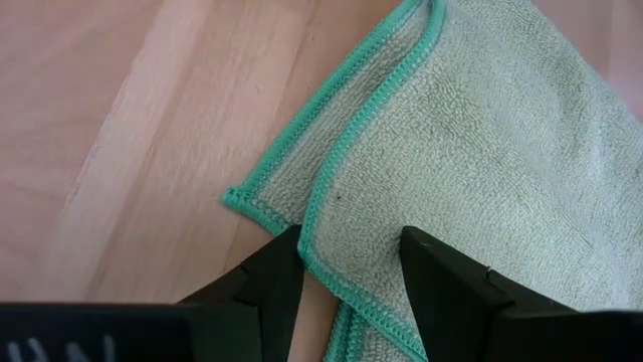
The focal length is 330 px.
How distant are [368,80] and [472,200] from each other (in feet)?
0.197

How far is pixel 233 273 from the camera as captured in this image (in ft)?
0.230

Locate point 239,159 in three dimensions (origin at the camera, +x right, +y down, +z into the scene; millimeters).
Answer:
(-27, -8, 105)

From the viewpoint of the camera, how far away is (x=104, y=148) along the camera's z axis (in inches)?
3.60

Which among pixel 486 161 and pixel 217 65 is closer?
pixel 217 65

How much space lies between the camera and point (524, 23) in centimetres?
15.3

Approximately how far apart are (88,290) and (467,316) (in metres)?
0.093

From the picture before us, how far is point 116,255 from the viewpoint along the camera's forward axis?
89 millimetres

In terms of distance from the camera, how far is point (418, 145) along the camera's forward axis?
0.118 m

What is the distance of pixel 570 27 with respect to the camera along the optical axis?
0.183 meters

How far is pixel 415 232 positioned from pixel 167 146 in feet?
0.258

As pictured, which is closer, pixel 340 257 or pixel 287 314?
pixel 287 314

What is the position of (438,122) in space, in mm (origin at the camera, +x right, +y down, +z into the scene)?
(43, -23, 122)

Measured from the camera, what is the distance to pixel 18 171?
0.274ft

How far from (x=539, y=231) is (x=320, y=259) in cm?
9.6

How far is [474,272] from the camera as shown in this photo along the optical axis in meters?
0.070

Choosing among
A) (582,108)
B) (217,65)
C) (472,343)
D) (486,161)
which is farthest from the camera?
(582,108)

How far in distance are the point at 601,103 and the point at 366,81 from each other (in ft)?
0.433

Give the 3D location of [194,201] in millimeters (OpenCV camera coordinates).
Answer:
(-39, 5, 98)

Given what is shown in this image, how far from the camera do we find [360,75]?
11.8 centimetres

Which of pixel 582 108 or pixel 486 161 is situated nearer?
pixel 486 161

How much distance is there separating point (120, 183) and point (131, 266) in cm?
2.4

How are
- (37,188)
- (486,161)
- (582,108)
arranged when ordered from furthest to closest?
(582,108), (486,161), (37,188)
